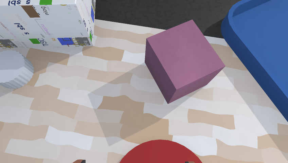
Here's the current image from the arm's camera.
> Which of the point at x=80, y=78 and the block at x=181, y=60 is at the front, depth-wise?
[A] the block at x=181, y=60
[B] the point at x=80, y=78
A
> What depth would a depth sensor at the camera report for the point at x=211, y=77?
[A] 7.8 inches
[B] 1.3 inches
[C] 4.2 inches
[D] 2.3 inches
A
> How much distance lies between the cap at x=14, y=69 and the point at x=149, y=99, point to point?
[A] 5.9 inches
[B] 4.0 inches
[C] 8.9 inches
A
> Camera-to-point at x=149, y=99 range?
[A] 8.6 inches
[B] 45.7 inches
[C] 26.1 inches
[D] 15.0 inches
A
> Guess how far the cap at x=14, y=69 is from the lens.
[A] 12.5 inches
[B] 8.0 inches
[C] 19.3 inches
B
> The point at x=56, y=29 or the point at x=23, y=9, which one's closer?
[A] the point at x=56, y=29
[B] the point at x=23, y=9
B
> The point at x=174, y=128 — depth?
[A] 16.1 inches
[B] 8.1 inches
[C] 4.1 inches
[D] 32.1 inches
B
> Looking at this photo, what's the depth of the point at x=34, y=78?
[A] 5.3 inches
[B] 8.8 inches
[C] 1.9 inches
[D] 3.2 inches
B
